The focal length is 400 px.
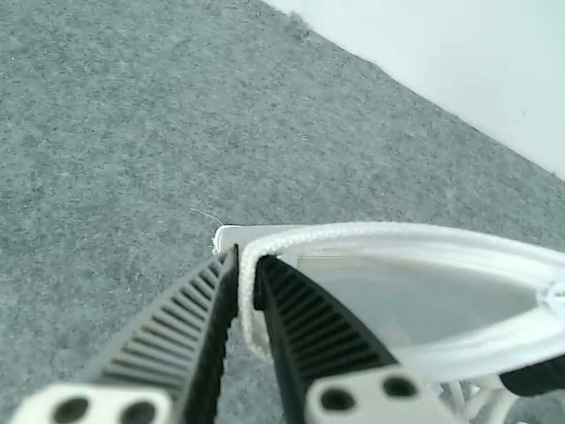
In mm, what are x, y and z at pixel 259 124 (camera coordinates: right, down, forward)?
(-22, -94, 401)

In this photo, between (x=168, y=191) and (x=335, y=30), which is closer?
(x=168, y=191)

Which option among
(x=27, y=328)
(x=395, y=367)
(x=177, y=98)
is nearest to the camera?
(x=395, y=367)

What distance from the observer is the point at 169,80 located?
39.8 centimetres

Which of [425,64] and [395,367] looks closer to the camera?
[395,367]

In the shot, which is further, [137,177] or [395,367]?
[137,177]

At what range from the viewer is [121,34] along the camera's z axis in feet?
1.343

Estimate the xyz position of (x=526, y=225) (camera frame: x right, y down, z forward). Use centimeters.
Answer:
(26.6, 0.9, 43.5)

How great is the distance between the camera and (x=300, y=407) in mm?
78

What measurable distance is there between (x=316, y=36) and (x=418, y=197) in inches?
9.15

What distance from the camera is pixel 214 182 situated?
353mm

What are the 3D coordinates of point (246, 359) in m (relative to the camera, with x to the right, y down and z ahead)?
(-0.025, 0.100, 0.281)

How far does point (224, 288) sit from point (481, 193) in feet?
1.333

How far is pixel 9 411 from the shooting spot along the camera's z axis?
240 mm

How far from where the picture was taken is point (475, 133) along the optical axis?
477mm

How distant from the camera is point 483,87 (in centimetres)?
45.2

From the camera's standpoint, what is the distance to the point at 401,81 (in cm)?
49.5

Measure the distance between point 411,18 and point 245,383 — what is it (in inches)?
15.66

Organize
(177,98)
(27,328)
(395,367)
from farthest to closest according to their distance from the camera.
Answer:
1. (177,98)
2. (27,328)
3. (395,367)

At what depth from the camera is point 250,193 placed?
1.174 feet

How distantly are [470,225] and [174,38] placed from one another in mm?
370

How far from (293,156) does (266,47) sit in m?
0.155

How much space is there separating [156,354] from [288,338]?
0.097ft
